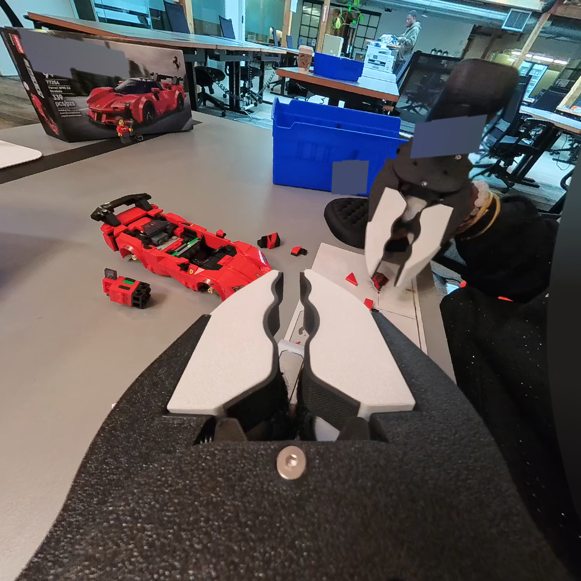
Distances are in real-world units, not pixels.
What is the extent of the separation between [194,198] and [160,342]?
0.821ft

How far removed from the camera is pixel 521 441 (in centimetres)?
17.7

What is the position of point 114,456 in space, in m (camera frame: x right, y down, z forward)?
(-0.039, 0.036, 0.055)

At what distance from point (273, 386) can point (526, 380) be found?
0.226 meters

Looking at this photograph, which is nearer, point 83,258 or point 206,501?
point 206,501

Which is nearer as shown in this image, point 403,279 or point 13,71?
point 403,279

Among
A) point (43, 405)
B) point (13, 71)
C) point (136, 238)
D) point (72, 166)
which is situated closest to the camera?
point (43, 405)

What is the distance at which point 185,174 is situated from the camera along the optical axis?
42.8 centimetres

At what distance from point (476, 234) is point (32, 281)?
1.551 ft

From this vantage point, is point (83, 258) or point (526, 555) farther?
point (83, 258)

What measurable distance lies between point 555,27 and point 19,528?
893.1 cm

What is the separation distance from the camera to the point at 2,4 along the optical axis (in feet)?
6.026

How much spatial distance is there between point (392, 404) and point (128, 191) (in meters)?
0.427

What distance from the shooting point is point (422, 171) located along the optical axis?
24.7cm

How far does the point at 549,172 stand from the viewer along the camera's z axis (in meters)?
3.716

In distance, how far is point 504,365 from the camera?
0.210 meters

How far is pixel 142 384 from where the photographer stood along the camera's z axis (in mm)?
71

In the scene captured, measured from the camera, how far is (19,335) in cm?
18.5

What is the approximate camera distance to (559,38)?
4831 millimetres

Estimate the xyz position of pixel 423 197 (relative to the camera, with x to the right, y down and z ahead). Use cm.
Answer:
(13.9, -9.8, 25.7)

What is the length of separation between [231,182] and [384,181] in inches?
10.87

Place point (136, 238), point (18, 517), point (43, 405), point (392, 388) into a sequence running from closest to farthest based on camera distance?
point (392, 388), point (18, 517), point (43, 405), point (136, 238)

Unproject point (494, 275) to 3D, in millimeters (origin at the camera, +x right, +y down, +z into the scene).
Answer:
(270, -22, 326)
